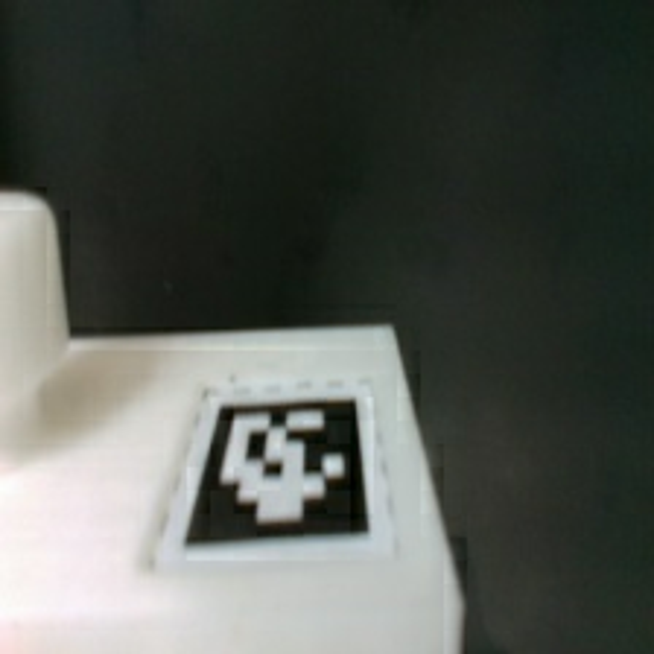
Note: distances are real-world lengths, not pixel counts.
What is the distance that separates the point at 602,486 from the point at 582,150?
59mm

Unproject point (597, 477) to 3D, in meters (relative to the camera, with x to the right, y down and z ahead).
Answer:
(0.079, 0.026, 0.138)

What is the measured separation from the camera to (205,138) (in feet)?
0.38

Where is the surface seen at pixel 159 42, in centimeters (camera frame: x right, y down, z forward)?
(-4.2, -3.8, 11.2)

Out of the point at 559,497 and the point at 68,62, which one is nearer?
the point at 68,62

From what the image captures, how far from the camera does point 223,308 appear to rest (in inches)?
4.94

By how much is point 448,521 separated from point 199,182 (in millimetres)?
90

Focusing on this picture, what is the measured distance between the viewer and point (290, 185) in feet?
0.39

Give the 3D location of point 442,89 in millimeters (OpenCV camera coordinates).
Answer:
(28, -33, 115)

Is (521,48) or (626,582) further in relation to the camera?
(626,582)

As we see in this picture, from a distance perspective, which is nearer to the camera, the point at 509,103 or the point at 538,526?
the point at 509,103

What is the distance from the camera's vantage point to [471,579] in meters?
0.14

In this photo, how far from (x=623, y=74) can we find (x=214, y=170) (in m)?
0.10

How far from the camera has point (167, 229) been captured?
121 millimetres

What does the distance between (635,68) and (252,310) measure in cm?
10.3

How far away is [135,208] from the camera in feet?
0.39

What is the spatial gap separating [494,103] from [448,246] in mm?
23

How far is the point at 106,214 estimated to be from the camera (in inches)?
4.72

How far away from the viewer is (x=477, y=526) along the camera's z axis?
0.14 m

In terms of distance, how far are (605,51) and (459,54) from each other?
36 millimetres

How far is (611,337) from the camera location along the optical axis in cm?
12.9
